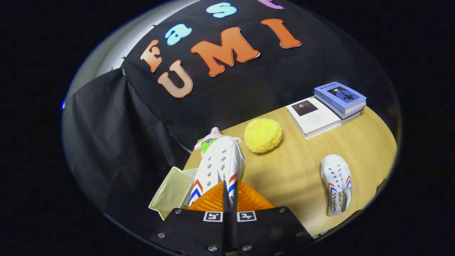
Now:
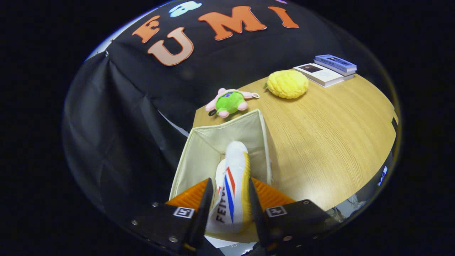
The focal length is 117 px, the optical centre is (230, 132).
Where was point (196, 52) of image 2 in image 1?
[196, 88]
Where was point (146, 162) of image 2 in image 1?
[153, 172]
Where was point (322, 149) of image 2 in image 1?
hidden
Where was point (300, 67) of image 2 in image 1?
[294, 105]
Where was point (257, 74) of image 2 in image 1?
[255, 109]
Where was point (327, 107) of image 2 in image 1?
[291, 167]
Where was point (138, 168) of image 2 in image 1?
[146, 175]
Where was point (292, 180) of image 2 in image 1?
hidden
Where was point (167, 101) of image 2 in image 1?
[177, 127]
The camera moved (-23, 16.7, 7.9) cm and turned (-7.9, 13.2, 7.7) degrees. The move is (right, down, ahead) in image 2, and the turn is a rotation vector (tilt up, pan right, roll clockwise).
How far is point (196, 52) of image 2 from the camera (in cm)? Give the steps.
In image 1: (196, 88)
Lens distortion: too large to triangulate
Estimated depth ≈ 53.1 cm
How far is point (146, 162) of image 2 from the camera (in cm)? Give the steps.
In image 1: (153, 172)
Lens distortion: too large to triangulate
Estimated depth ≈ 62.0 cm
